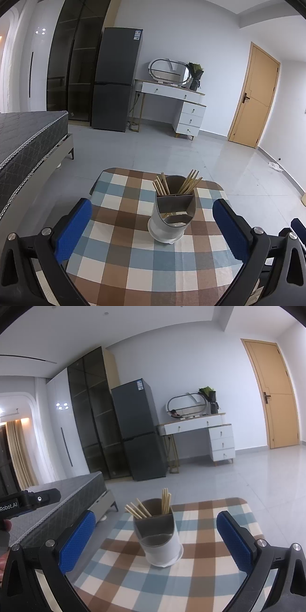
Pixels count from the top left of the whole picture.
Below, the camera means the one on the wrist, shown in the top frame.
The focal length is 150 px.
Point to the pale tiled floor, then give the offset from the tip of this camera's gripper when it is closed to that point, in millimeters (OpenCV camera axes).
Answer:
[175, 150], offset (274, -69, 1601)

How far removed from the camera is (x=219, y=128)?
250.6 cm

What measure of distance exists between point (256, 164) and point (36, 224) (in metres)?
2.74

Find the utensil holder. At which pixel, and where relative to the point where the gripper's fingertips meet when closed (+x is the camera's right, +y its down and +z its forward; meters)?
(172, 220), offset (0.051, 0.127, 0.207)

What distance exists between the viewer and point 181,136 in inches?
86.63

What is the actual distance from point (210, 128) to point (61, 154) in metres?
2.40

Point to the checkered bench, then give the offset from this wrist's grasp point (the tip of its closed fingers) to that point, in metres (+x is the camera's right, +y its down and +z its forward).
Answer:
(114, 226), offset (-0.115, 0.178, 0.259)

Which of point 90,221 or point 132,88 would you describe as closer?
point 90,221

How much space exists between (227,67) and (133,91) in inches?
65.50

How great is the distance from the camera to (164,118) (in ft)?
7.84

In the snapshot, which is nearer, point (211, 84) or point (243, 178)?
point (243, 178)

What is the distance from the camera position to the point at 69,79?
154.3 cm

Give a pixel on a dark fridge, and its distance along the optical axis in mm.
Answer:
(117, 78), 1534 mm

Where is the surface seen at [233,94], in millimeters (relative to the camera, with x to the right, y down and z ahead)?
(1451, -1067, 2174)

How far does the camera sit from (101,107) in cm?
170.2

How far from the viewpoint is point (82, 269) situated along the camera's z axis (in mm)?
242

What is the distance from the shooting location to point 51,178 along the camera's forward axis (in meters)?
0.91

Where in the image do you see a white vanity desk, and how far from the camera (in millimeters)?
(191,119), 1932 millimeters

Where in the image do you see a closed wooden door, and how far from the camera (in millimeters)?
[256,99], 2191 millimeters

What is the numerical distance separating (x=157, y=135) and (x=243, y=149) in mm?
1762

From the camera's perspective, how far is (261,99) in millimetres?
2190

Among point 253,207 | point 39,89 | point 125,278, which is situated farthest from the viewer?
point 39,89

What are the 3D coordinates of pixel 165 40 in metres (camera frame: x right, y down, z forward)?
(0.192, -1.731, 1.724)
